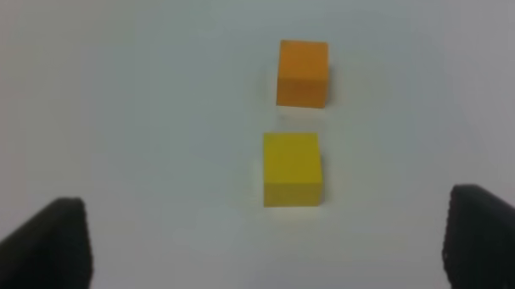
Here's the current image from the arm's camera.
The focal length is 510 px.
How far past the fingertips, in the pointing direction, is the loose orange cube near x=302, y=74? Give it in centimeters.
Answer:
That'd be 27.7 cm.
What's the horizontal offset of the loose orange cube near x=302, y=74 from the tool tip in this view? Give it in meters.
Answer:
Something like 0.044 m to the right.
